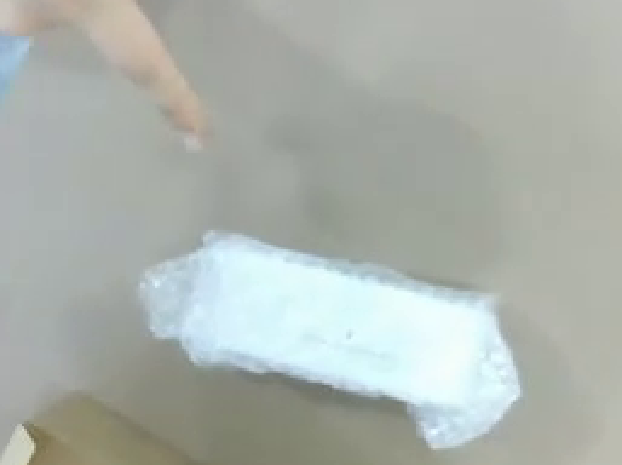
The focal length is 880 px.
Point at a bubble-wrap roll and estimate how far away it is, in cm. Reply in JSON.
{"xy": [335, 337], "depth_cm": 40.8}
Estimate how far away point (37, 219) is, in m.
0.511
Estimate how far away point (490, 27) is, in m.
0.464
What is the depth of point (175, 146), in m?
0.495
